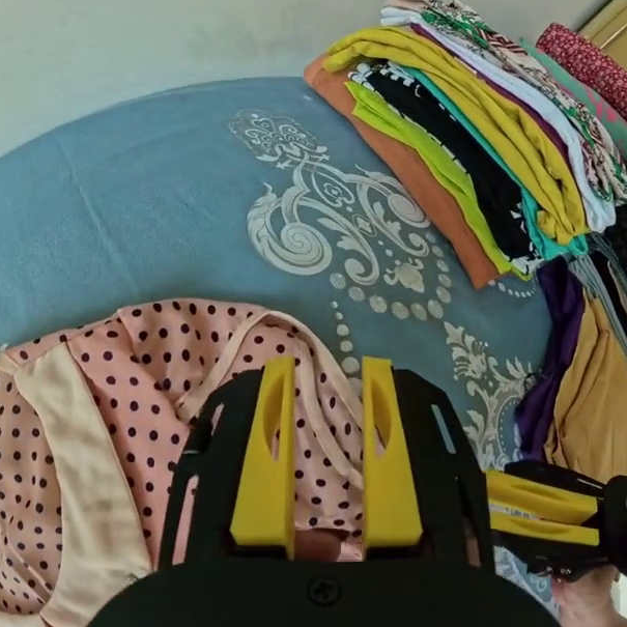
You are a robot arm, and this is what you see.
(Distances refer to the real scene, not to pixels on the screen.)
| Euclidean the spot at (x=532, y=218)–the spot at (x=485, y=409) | 9 inches |
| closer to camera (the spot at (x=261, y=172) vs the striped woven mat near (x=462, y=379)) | striped woven mat not found |
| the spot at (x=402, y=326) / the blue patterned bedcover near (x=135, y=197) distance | 13 inches |
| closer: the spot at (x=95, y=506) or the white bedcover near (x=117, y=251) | white bedcover not found |
